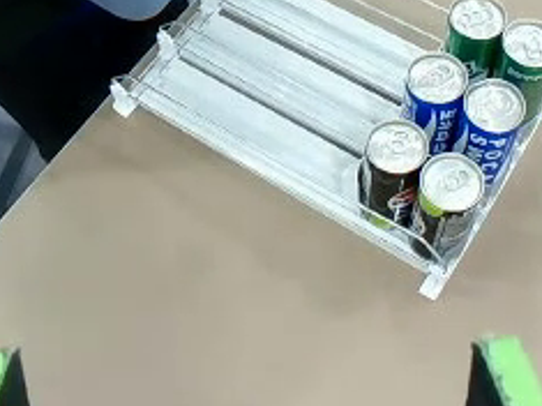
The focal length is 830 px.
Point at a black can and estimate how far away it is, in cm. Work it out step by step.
Pixel: (393, 162)
Opposite edges: (360, 165), (418, 180)
Size in the image = √((418 − 360)² + (180 − 165)²) = 60 px
Real size ≈ 4.9 cm
Depth = focal length × real size / size in the image = 830 × 4.9 / 60 = 67.8 cm
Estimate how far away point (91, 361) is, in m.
0.72
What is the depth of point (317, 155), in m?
0.80
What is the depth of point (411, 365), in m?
0.69
